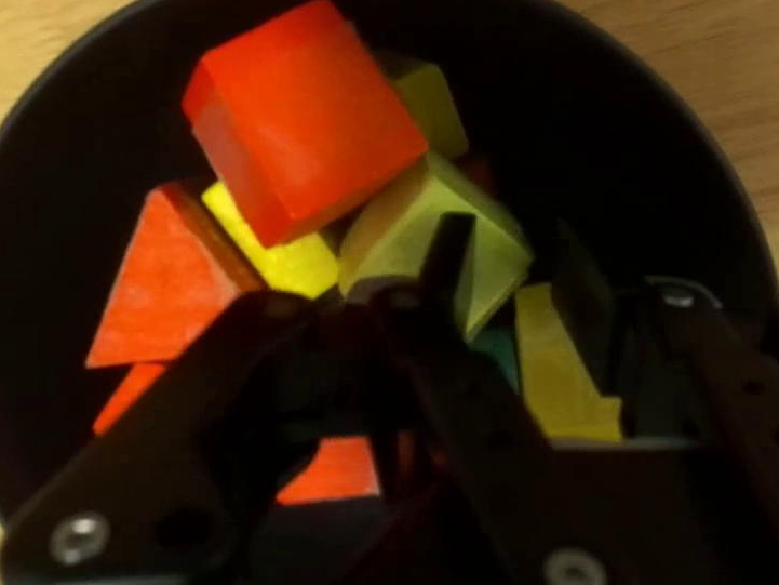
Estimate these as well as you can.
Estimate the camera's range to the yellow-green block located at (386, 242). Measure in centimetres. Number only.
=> 15.6
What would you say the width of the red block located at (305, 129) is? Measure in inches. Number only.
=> 1.5
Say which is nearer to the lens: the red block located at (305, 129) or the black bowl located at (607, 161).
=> red block
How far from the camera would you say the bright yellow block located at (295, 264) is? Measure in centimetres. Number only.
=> 17.4
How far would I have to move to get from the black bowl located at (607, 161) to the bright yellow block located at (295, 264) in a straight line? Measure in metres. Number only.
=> 0.073
